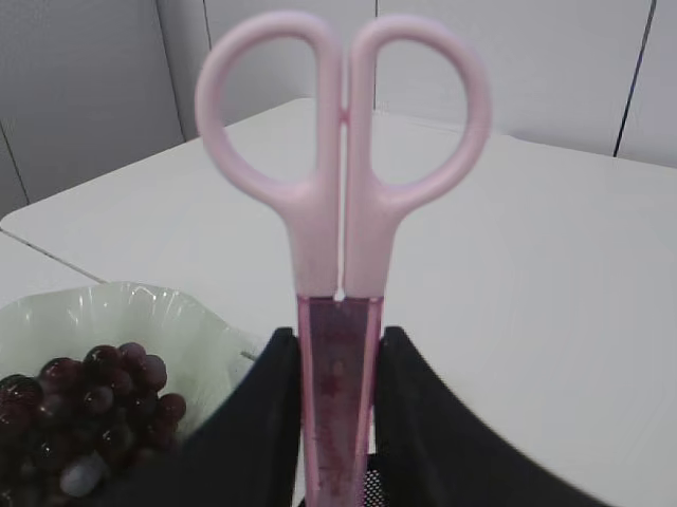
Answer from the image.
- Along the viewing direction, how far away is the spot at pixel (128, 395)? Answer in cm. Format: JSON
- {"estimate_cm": 29.7}
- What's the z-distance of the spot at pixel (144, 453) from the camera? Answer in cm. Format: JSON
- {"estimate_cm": 28.9}
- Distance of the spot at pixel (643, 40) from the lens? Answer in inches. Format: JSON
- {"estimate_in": 26.4}
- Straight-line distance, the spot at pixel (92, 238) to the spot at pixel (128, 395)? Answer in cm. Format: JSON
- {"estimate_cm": 32.6}
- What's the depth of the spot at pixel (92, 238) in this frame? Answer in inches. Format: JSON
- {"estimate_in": 22.6}
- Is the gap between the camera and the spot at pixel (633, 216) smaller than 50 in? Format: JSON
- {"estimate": true}
